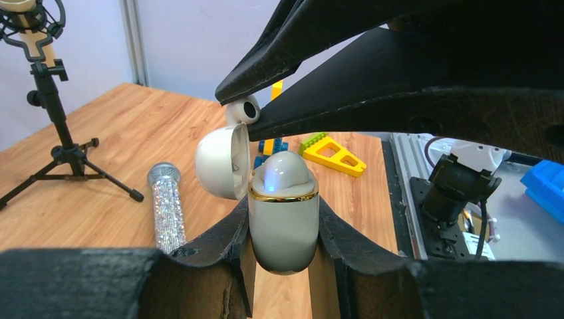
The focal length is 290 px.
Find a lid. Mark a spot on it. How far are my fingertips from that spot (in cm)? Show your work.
Where the fingertips would meet: pixel (284, 195), depth: about 14.9 cm
Lid: pixel (222, 161), depth: about 8.1 cm
Forward = object depth - fingertip depth = 8.1 - 14.9 = -6.8 cm
Right of the fingertips: about -1.7 cm
Down from the fingertips: about -1.8 cm
Total distance = sqrt(forward^2 + right^2 + down^2) = sqrt((-6.8)^2 + (-1.7)^2 + (-1.8)^2) = 7.2 cm
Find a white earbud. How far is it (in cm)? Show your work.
Location: (241, 109)
Opposite edges: (226, 116), (258, 107)
Size in the image = sqrt((258 - 226)^2 + (116 - 107)^2) = 33 px
Real size: about 1.4 cm
Distance = focal length * real size / size in the image = 290 * 1.4 / 33 = 12.3 cm
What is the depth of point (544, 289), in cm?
3.3
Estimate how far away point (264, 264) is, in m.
0.087
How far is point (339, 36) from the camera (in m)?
0.075
